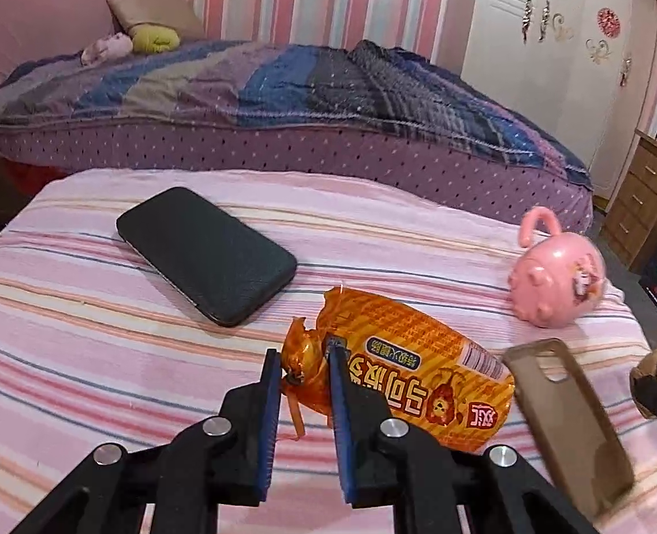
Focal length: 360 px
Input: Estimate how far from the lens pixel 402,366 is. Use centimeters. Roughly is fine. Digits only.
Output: 13
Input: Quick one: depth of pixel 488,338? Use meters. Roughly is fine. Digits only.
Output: 0.25
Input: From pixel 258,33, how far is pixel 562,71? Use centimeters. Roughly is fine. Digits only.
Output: 214
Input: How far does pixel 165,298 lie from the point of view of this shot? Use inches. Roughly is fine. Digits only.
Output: 9
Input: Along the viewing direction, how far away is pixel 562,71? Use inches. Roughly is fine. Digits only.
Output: 67
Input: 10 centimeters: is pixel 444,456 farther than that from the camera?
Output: No.
